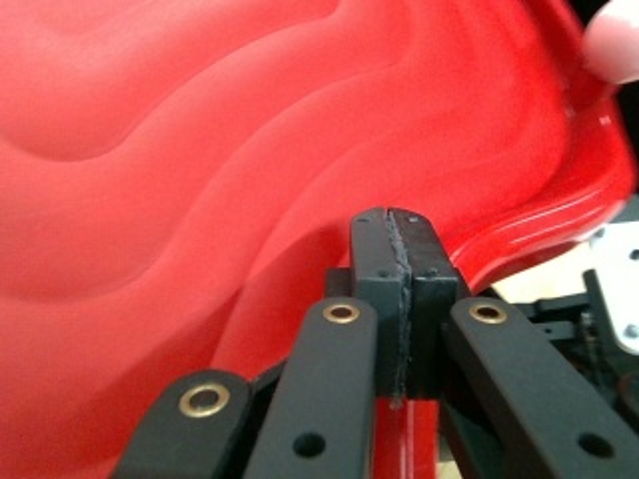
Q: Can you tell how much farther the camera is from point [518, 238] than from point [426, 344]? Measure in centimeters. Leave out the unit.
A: 4.5
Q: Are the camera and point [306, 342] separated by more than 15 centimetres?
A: Nope
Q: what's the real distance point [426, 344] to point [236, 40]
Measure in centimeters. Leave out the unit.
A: 12.2
